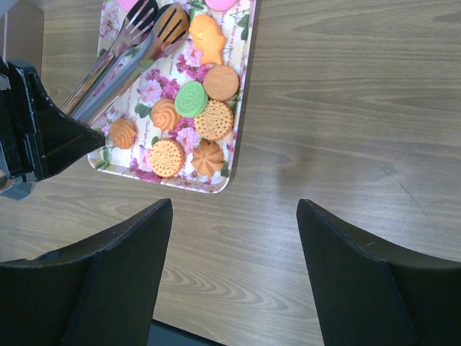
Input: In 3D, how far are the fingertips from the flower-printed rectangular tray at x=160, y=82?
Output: Around 26.7 centimetres
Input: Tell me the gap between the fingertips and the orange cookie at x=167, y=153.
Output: Around 22.2 centimetres
